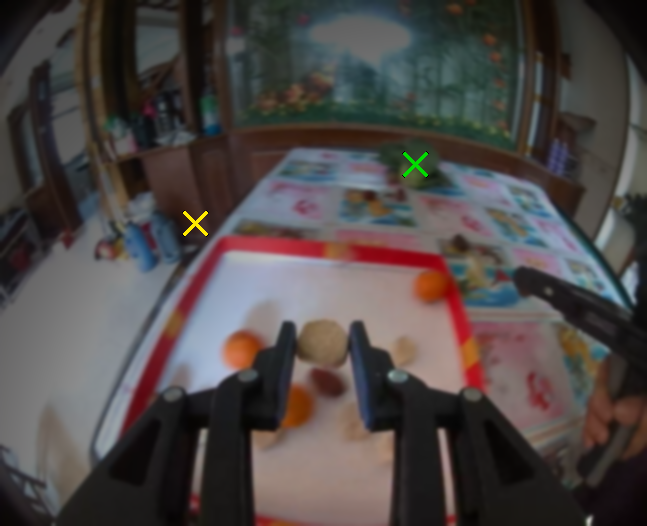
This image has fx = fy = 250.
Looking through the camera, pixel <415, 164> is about 43.9 cm away.
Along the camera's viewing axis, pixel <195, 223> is 146.9 cm out.
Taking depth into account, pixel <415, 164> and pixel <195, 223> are 144.6 cm apart.
